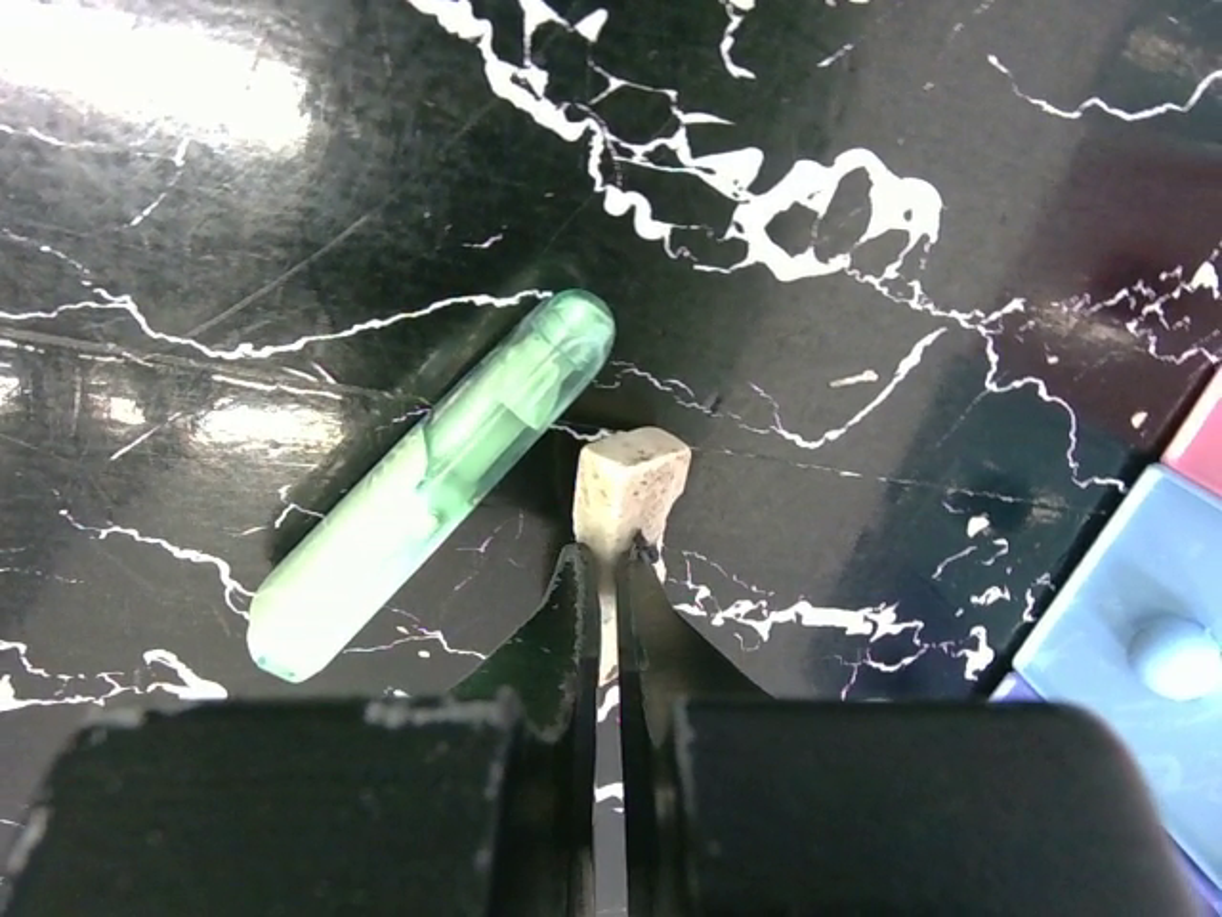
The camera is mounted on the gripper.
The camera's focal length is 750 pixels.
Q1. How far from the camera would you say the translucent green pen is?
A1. 12.4 cm

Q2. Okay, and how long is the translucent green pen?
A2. 8.4 cm

